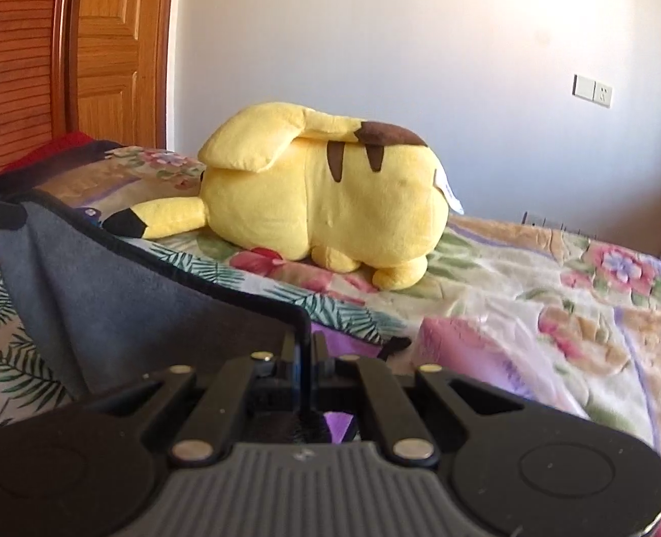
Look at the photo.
How do the wooden door at <120, 31> and pixel <160, 354> compare, which is closer to the camera? Pixel <160, 354>
Tell me the distance from the camera to the towel at <100, 295>. Round it. ~0.16 m
Which is closest to the camera between pixel <46, 187> and pixel <574, 231>? Pixel <46, 187>
Straight-line distance, the towel at <100, 295> to the wooden door at <120, 31>? Round it. ~1.60 m
Find the distance between pixel <461, 26> and the camera. Round it. ~1.09 m
Let me know whether pixel <478, 25> is farther from the camera than 2 m. Write 1 for yes and 0 for no. 0
Less than 0.067 m between the lens and pixel <152, 332>? Write 1 for yes and 0 for no. 0
If I drew a straight line from pixel <461, 26> to pixel <78, 170>, how long would it be? Round it. ~1.29 m
